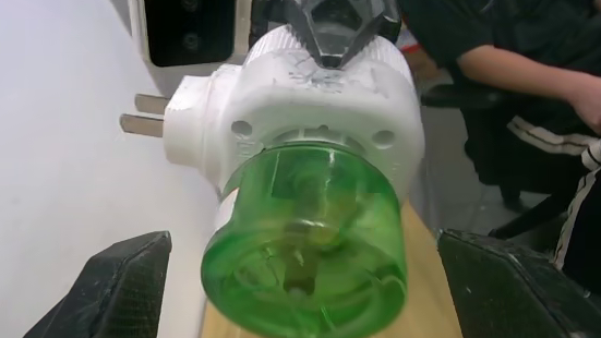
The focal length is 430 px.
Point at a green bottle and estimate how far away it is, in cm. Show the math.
Pixel: (304, 262)
Edge pixels: (209, 243), (403, 243)
Apparent span = 403 − 209 = 194 px
True span ≈ 4.2 cm
Depth = focal length × true span ÷ apparent span = 430 × 4.2 ÷ 194 = 9.3 cm
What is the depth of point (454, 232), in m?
0.10
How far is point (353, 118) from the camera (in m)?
0.10
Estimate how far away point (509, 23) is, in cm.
89.5
